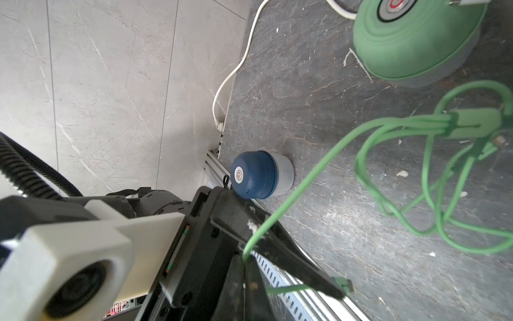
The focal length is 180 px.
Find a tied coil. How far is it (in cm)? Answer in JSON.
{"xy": [443, 167], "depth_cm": 20.4}
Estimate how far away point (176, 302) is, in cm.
10.5
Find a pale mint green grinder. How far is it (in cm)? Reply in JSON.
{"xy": [411, 41], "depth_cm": 14.5}
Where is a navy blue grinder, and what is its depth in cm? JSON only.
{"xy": [255, 173], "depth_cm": 31.8}
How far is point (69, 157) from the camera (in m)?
0.495
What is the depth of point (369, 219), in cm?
26.2
